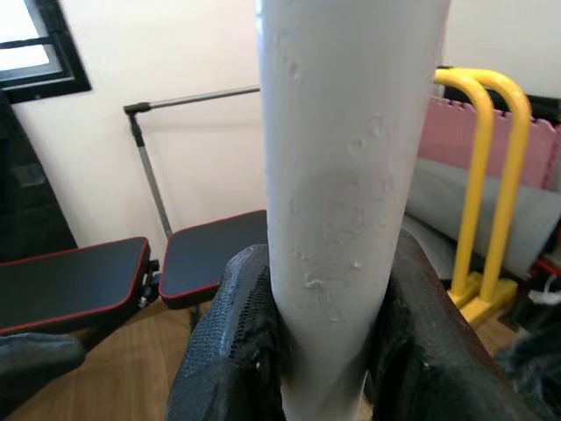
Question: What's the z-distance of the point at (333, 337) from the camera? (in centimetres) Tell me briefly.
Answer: Estimated at 6.6 centimetres.

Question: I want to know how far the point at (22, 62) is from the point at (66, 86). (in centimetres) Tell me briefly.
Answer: Looks like 11.0 centimetres.

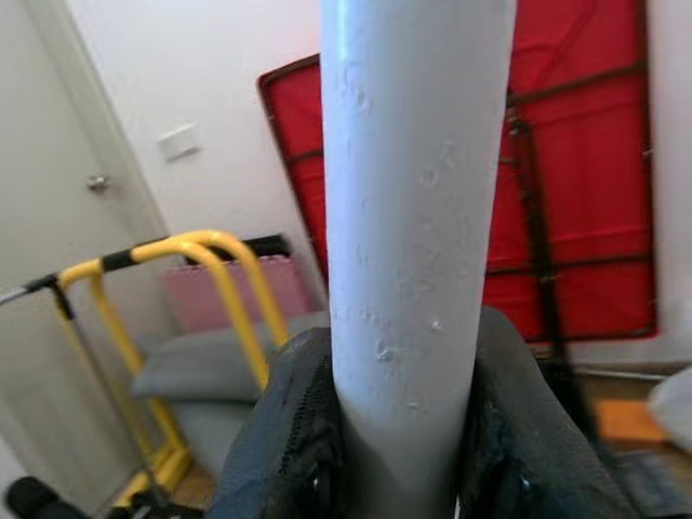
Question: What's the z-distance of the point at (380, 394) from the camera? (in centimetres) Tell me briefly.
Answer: Estimated at 6.4 centimetres.

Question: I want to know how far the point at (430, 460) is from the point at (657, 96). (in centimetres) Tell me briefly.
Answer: Looks like 106.5 centimetres.

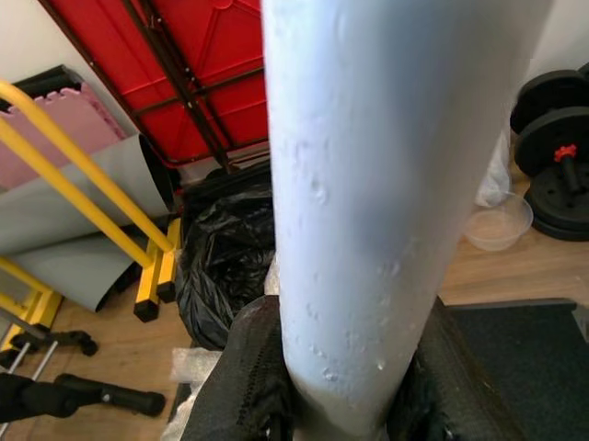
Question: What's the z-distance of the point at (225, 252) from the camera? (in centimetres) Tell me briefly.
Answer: Estimated at 87.2 centimetres.

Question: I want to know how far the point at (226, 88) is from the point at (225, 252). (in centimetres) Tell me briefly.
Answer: Looks like 45.1 centimetres.

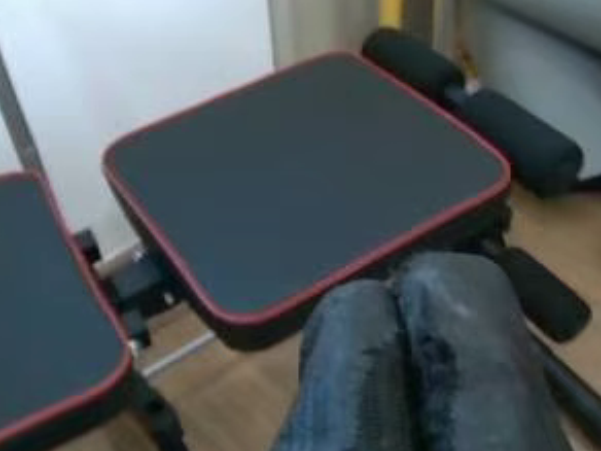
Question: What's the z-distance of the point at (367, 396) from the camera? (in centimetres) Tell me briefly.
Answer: Estimated at 7.6 centimetres.

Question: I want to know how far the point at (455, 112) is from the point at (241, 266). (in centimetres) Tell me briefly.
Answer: Looks like 27.2 centimetres.

